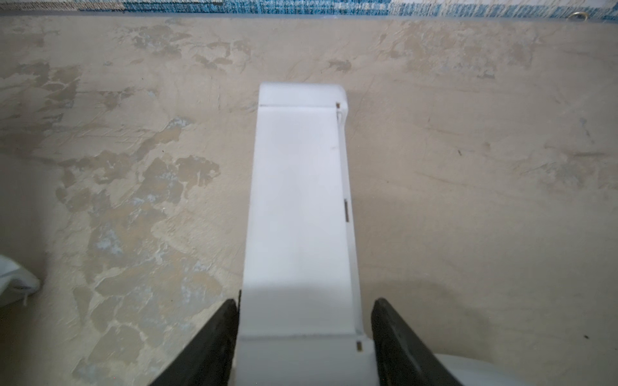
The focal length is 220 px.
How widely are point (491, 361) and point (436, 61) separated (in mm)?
231

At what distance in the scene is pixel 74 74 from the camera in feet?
0.718

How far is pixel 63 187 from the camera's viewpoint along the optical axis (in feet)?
0.563

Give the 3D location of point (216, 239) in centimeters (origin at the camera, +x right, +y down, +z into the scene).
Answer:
(-6.3, 3.2, 15.4)

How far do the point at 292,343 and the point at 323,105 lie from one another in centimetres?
9.4

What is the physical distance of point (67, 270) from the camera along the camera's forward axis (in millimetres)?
148

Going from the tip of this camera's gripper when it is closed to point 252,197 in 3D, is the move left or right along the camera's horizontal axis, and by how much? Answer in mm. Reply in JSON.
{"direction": "left", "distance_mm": 22}

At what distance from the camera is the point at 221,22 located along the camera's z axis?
9.66 inches

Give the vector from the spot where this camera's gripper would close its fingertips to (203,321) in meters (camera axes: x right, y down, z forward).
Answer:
(-0.064, 0.025, 0.040)

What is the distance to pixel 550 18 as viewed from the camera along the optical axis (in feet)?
0.783

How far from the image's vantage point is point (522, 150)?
0.175 metres

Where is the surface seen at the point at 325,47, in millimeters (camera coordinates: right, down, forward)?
(21, -140, 226)

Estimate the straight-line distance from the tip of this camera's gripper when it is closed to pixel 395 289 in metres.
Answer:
0.073

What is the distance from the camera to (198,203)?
16.4 cm

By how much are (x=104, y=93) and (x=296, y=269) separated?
256 mm

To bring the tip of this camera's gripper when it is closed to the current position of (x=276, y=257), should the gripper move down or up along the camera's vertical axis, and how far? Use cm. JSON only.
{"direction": "up", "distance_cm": 2.8}

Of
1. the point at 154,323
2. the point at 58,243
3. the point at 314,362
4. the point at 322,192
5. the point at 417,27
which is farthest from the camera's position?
the point at 417,27

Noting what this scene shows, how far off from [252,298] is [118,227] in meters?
0.145

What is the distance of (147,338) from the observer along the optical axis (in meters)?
0.132

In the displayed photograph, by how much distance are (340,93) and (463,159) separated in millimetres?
127

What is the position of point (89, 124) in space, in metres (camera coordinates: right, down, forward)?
(-0.194, -0.056, 0.195)

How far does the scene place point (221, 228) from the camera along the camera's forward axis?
0.513 ft

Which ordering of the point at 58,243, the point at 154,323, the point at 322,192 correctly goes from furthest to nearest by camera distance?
the point at 58,243
the point at 154,323
the point at 322,192

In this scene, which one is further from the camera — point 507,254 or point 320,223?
point 507,254

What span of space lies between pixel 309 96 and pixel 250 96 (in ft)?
0.372

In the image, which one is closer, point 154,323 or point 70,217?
point 154,323

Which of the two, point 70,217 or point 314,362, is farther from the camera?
point 70,217
